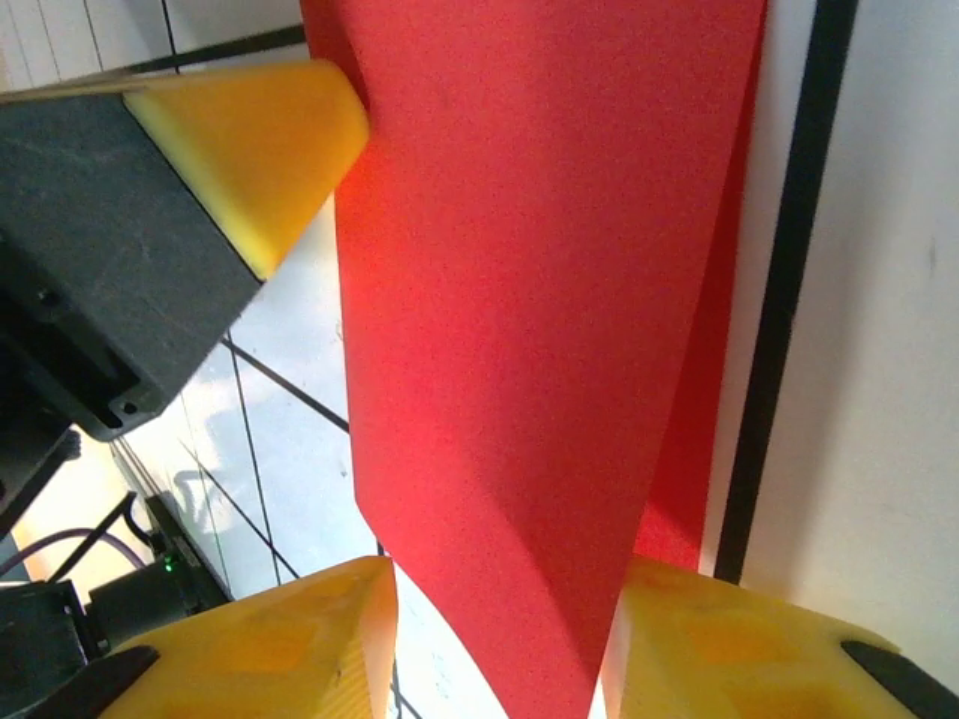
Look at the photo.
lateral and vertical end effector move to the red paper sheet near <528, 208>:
0.6 cm to the right, 5.3 cm up
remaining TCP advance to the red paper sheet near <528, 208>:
2.7 cm
